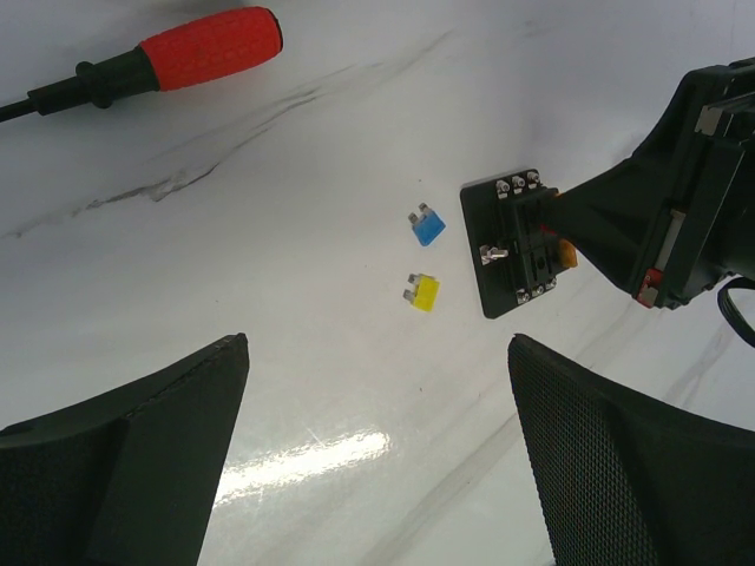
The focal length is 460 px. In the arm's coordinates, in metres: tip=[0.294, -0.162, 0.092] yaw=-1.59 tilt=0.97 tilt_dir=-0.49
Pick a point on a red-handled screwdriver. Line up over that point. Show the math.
Red-handled screwdriver: pixel (224, 44)
Spot straight below the gripper: (266, 314)
Offset right in the picture: about -0.024 m
Offset up in the picture: about 0.113 m
Picture right, in the arm's axes = (cos(yaw), sin(yaw)) = (cos(-1.59), sin(-1.59)) = (-0.019, -1.000)
Picture up, in the arm's axes = (-sin(yaw), cos(yaw)) = (1.000, -0.019)
Move = offset right * picture right + offset up * picture up = -0.024 * (-0.019, -1.000) + 0.113 * (1.000, -0.019) = (0.113, 0.022) m
Goal = tip + move = (0.294, -0.162) + (0.113, 0.022) = (0.407, -0.140) m
Length of the move = sqrt(0.113^2 + 0.022^2) = 0.115 m
Already lined up (within 0.02 m)? 0.115 >= 0.02, so no
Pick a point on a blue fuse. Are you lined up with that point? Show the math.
Blue fuse: pixel (428, 224)
Spot straight below the gripper: (266, 314)
Offset right in the picture: about 0.096 m
Offset up in the picture: about 0.046 m
Picture right, in the arm's axes = (cos(yaw), sin(yaw)) = (cos(-1.59), sin(-1.59)) = (-0.019, -1.000)
Picture up, in the arm's axes = (-sin(yaw), cos(yaw)) = (1.000, -0.019)
Move = offset right * picture right + offset up * picture up = 0.096 * (-0.019, -1.000) + 0.046 * (1.000, -0.019) = (0.044, -0.097) m
Goal = tip + move = (0.294, -0.162) + (0.044, -0.097) = (0.338, -0.259) m
Length of the move = sqrt(0.044^2 + (-0.097)^2) = 0.107 m
Lined up (within 0.02 m)? 0.107 >= 0.02, so no
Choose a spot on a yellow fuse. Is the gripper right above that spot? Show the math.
Yellow fuse: pixel (422, 295)
Spot straight below the gripper: (266, 314)
Offset right in the picture: about 0.092 m
Offset up in the picture: about 0.006 m
Picture right, in the arm's axes = (cos(yaw), sin(yaw)) = (cos(-1.59), sin(-1.59)) = (-0.019, -1.000)
Picture up, in the arm's axes = (-sin(yaw), cos(yaw)) = (1.000, -0.019)
Move = offset right * picture right + offset up * picture up = 0.092 * (-0.019, -1.000) + 0.006 * (1.000, -0.019) = (0.004, -0.092) m
Goal = tip + move = (0.294, -0.162) + (0.004, -0.092) = (0.298, -0.254) m
Length of the move = sqrt(0.004^2 + (-0.092)^2) = 0.092 m
Lined up (within 0.02 m)? 0.092 >= 0.02, so no
